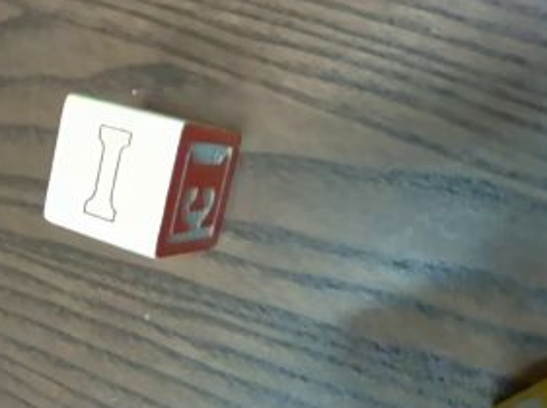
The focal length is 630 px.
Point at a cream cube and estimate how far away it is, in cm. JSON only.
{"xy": [143, 171], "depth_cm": 13.1}
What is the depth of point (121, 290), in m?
0.172
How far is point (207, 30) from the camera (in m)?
0.157
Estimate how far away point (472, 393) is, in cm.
13.9
